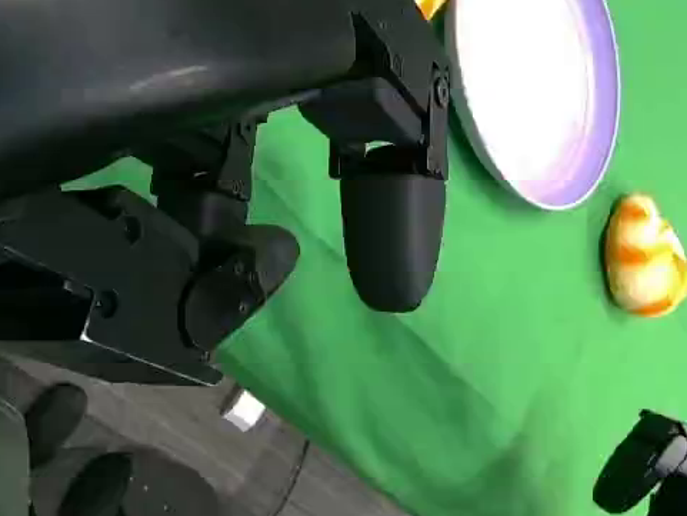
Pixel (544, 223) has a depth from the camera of 397 mm.
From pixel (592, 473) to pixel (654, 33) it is 415 mm.
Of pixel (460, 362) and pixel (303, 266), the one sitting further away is pixel (460, 362).
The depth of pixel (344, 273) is 280 mm.
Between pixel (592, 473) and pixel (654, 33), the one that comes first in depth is pixel (592, 473).
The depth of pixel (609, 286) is 459 mm.
